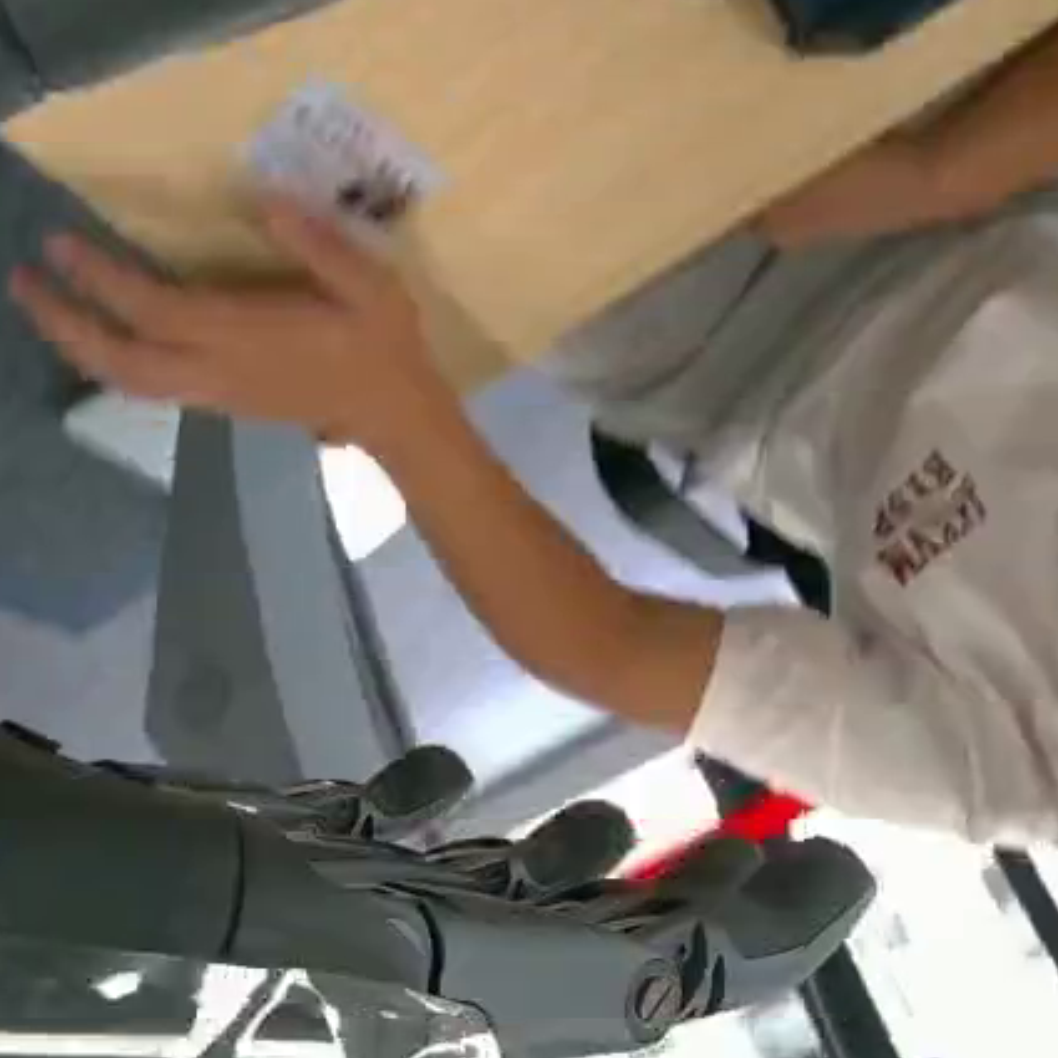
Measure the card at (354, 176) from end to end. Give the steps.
Physical span ≈ 7.6 cm
Opposite edges: (274, 117), (404, 214)
Span in pixels = √((404 − 274)² + (214 − 117)²) = 162 px
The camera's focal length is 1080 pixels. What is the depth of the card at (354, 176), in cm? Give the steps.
Distance = focal length × physical span / span in pixels = 1080 × 7.6 / 162 = 50.7 cm
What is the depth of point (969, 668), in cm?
71.2
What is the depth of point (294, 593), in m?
1.45
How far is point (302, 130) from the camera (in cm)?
45.6
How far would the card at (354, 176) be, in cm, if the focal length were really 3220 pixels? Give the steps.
Distance = focal length × physical span / span in pixels = 3220 × 7.6 / 162 = 151.1 cm
